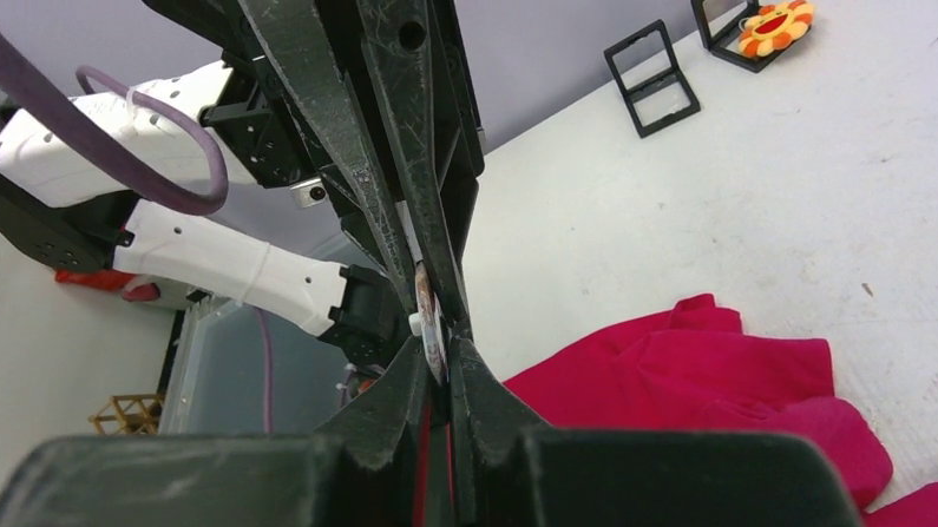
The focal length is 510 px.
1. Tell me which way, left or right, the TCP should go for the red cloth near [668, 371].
Confirmed: right.
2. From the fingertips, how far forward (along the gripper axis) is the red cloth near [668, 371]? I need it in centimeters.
Roughly 13 cm.
